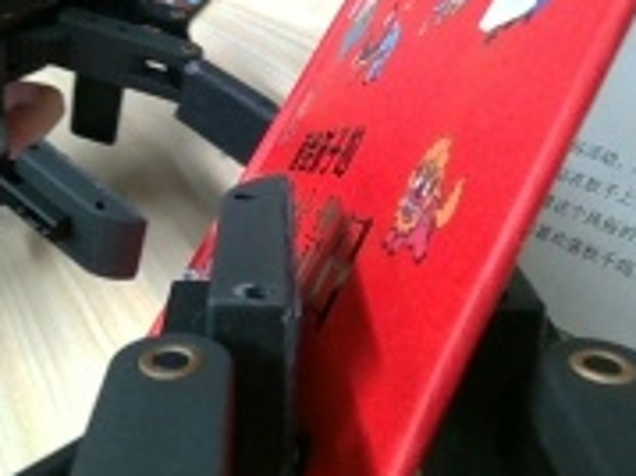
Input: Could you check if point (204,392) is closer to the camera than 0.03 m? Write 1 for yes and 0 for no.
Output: 0
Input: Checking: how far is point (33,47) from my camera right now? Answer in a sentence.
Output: I'd estimate 0.248 m.
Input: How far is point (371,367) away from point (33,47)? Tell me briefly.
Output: Looks like 0.212 m.
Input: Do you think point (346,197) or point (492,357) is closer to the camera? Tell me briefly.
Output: Point (492,357), I think.
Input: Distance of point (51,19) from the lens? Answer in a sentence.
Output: The depth is 0.254 m.
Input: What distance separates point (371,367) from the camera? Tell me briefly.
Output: Maybe 0.077 m.
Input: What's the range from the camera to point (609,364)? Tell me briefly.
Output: Looks like 0.075 m.
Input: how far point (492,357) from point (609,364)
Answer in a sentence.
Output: I get 0.011 m.
